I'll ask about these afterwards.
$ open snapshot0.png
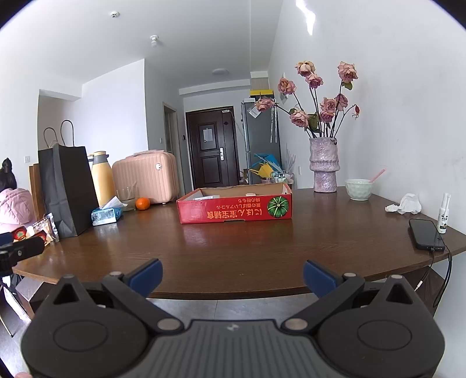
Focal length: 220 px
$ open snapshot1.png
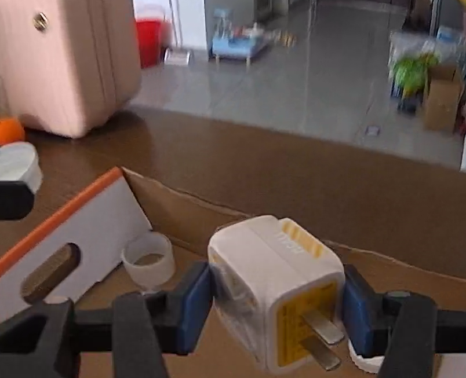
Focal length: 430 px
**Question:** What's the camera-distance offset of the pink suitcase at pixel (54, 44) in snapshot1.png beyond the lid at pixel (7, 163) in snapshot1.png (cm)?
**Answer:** ~27.8 centimeters

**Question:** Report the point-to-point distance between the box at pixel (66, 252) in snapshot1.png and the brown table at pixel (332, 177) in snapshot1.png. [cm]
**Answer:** ~29.2 centimeters

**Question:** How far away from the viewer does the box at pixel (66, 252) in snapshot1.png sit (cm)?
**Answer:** ~34.0 centimeters

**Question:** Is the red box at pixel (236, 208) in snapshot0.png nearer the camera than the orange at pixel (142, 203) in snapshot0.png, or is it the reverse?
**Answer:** the red box

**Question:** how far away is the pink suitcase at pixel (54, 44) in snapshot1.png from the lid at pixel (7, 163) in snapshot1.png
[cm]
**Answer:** ~33.9 centimeters

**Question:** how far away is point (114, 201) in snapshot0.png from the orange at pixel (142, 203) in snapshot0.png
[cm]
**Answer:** ~14.8 centimeters

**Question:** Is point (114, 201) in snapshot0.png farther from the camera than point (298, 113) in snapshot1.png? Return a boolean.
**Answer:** false

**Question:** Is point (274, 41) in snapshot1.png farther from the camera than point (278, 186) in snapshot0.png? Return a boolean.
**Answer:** true

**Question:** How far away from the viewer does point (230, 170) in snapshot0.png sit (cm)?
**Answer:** ~510.8 centimeters

